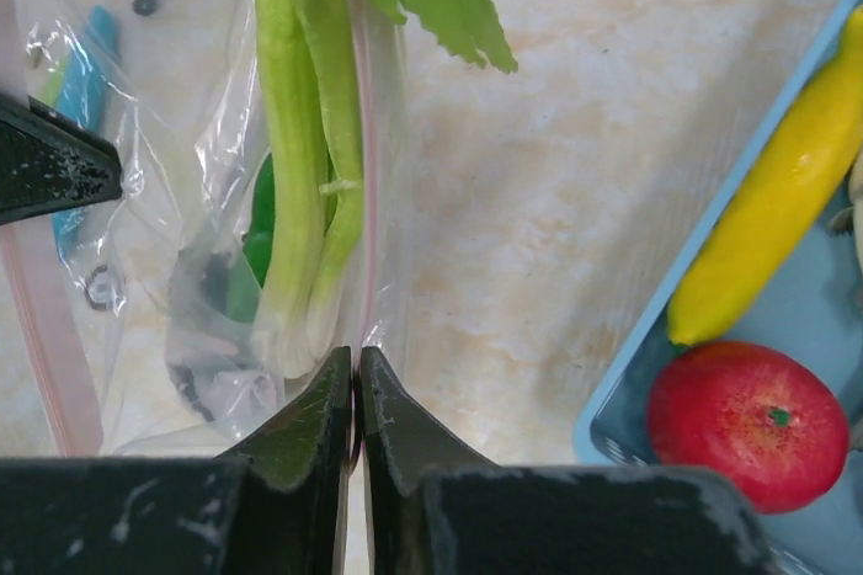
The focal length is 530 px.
### What's the remaining forward stroke to the banana? Use cm.
~12.3 centimeters

### Is the red fruit still farther away than 3 centimeters along the line the tool tip is pointing?
No

### How far should you strafe to line up with the banana? Use cm.
20.7 centimeters to the right

### Would lining up on the red fruit mean heading right?
Yes

